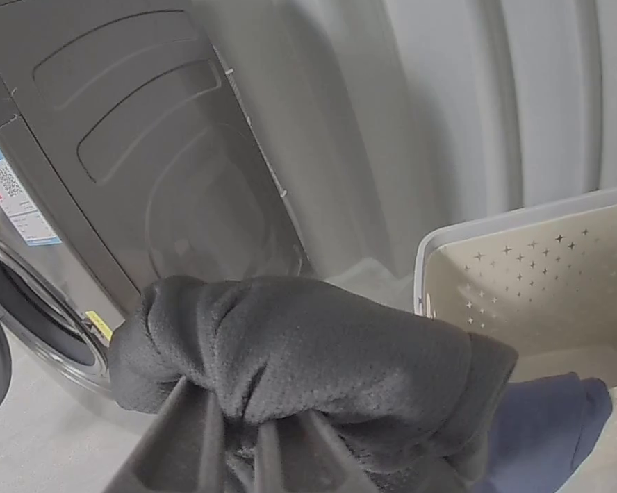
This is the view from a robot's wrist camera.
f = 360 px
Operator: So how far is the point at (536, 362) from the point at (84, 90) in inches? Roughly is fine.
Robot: Roughly 33 inches.
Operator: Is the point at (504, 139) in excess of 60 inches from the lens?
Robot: No.
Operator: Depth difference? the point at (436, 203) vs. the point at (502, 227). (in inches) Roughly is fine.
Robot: Roughly 14 inches.
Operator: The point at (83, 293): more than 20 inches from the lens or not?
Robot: No.
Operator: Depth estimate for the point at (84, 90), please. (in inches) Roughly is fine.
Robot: Roughly 11 inches.
